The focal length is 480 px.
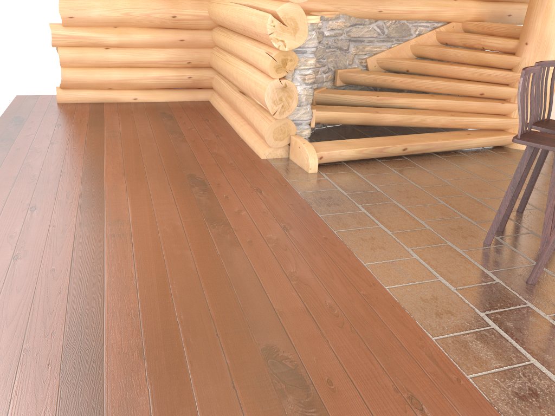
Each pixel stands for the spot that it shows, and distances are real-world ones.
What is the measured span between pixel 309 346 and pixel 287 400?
0.40 metres

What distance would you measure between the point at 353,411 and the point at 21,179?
12.5ft

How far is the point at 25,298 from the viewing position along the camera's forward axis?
2.85 m

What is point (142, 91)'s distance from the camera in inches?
302

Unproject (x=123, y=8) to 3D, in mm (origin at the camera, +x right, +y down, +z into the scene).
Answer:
(-2234, -2904, 6989)

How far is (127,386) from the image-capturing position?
2.26 m

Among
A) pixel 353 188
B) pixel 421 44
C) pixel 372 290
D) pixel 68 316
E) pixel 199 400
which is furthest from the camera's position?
pixel 421 44

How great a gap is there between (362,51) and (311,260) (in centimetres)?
417

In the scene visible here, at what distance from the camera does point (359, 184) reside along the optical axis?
4789 mm

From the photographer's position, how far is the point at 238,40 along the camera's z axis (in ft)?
20.1

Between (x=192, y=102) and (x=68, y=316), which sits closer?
(x=68, y=316)

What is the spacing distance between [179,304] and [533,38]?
211 inches

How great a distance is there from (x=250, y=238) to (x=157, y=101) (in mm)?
4832

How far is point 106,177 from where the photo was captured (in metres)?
4.65

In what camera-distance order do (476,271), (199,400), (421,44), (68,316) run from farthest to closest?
(421,44)
(476,271)
(68,316)
(199,400)

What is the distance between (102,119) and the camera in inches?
259

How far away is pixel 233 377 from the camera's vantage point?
7.71 feet

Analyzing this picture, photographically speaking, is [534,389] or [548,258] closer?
[534,389]

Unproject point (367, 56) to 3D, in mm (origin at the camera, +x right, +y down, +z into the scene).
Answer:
(1247, -2114, 6684)

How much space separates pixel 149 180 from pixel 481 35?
4831mm

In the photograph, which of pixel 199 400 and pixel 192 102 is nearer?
pixel 199 400

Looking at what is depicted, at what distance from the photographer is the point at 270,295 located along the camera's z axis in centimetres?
299

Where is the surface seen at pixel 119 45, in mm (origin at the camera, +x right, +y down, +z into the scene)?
(-2386, -2451, 7257)
